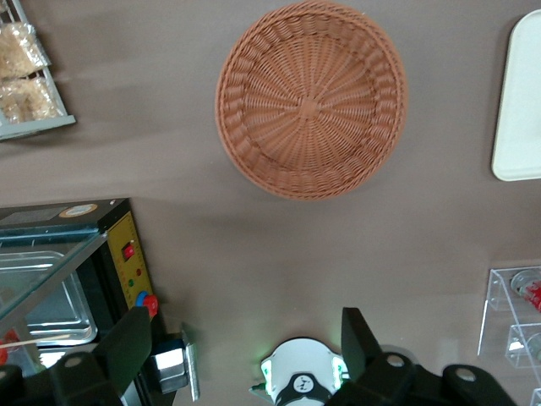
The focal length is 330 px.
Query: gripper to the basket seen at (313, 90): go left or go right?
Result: right
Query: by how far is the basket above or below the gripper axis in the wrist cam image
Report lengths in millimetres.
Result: up: 178 mm
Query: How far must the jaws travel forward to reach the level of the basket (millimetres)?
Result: approximately 405 mm
